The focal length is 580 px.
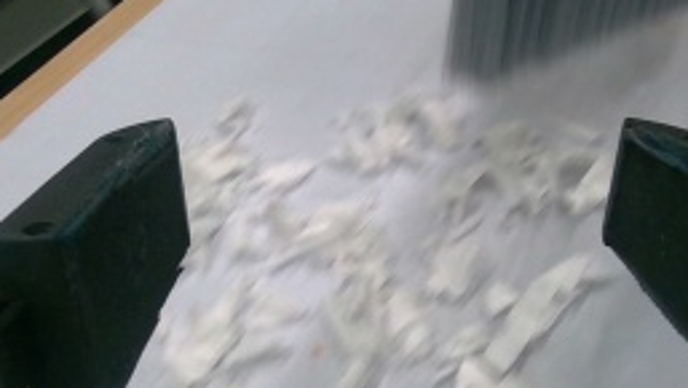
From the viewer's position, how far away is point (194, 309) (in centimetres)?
26.3

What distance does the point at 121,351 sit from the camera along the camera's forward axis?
0.267 feet

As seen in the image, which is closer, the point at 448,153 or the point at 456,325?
the point at 456,325

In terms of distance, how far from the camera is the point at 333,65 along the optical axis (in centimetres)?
36.2

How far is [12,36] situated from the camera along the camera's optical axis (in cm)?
159.7

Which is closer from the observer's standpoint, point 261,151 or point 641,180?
point 641,180

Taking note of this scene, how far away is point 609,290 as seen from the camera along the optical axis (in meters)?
0.211

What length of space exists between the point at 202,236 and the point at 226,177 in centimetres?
4.0

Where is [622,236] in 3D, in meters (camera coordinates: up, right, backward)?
(-0.007, 0.047, -0.095)

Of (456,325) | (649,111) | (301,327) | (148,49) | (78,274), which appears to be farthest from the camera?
(148,49)

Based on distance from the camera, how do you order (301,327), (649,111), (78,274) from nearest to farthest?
(78,274)
(301,327)
(649,111)

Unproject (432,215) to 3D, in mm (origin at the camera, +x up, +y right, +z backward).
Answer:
(-10, 40, -259)

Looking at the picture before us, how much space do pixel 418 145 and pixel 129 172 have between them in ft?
0.717

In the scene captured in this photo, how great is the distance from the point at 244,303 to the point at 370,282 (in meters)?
0.057

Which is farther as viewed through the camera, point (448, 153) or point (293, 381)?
point (448, 153)

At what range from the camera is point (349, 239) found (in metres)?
0.263

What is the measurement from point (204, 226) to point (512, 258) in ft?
0.501

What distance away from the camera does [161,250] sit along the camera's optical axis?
0.095m

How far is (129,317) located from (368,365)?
0.482 ft

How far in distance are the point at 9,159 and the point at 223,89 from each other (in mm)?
153

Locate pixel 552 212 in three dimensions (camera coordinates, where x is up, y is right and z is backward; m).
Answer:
(-0.008, 0.088, -0.241)

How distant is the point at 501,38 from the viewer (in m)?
0.224

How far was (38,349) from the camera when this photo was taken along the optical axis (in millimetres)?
74
